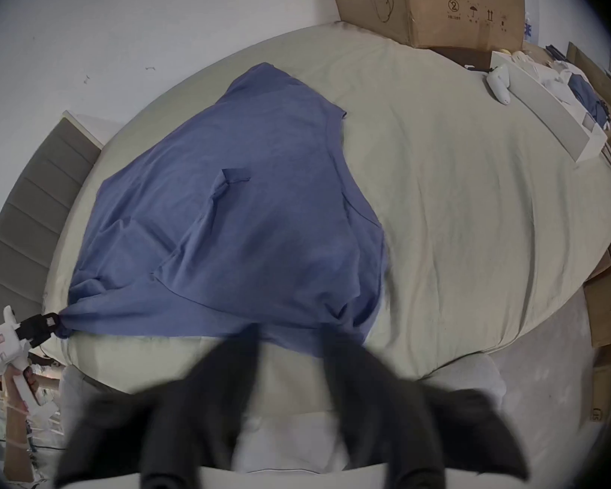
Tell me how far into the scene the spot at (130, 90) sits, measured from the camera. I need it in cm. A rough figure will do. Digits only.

64

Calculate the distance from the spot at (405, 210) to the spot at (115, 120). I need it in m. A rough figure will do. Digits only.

1.43

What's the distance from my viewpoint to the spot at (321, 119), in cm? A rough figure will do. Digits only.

27

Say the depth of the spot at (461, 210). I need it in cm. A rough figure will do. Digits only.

17

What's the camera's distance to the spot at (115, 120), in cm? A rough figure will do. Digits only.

73

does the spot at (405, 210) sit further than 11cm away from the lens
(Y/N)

Y

